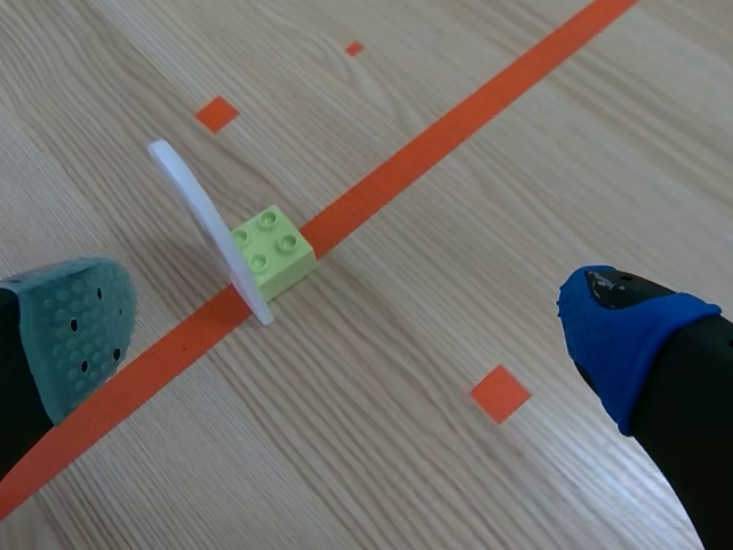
the spot at pixel (432,66) vs the spot at pixel (399,465), which is further away
A. the spot at pixel (432,66) B. the spot at pixel (399,465)
A
Which object lies further away from the lens, the small lime studded brick @ (276,250) or the spot at pixel (26,430)?
A. the small lime studded brick @ (276,250) B. the spot at pixel (26,430)
A
Looking at this photo, what's the depth of the spot at pixel (329,42)?
A. 12.4 inches B. 25.6 inches
A
What distance is the spot at pixel (452,473) from the camera at?
A. 4.8 inches B. 8.4 inches C. 2.7 inches
B
Looking at this photo, what's the depth of the spot at pixel (183,296)?
A. 10.1 inches B. 20.3 inches
A
